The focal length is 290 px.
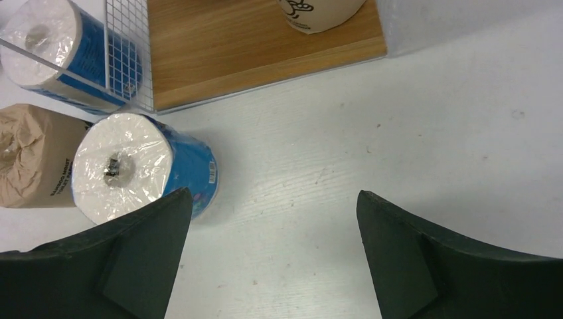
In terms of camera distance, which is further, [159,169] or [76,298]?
[159,169]

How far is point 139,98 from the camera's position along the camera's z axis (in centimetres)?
39.3

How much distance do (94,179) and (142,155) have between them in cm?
5.5

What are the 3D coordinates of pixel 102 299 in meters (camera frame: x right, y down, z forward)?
(-0.045, 0.036, 0.073)

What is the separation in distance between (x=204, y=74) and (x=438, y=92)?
0.271m

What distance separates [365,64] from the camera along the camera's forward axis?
1.067 feet

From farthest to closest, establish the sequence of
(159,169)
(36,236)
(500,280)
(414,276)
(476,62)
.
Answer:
(36,236), (476,62), (159,169), (414,276), (500,280)

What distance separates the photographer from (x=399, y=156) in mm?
303

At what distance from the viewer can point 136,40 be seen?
1.314ft

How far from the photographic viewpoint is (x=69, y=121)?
0.308 metres

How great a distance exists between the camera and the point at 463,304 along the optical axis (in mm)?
64

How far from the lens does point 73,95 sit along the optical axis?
331 mm

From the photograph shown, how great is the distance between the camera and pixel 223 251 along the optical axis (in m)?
0.336

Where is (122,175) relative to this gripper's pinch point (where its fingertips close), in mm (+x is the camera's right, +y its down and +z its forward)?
(-140, -4, 112)

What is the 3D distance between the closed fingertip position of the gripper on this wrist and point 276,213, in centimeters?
18.2

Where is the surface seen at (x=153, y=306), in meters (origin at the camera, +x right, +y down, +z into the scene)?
(-0.045, 0.053, 0.102)

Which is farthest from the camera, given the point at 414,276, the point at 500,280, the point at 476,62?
the point at 476,62

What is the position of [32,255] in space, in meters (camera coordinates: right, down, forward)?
(-0.053, 0.021, 0.061)

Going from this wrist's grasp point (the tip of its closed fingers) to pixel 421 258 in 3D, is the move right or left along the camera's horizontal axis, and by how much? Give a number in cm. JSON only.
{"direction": "right", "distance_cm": 4.4}

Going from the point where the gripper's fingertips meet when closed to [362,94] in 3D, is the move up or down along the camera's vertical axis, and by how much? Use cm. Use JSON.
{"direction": "up", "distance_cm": 9.1}

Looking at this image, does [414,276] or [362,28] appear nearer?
[414,276]

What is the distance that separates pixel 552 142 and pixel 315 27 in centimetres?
25.9

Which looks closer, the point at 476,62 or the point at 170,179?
the point at 170,179

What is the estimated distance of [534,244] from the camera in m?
0.263

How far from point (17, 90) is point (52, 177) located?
0.950 ft

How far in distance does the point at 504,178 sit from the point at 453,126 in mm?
68

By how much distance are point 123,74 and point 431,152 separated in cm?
37.3
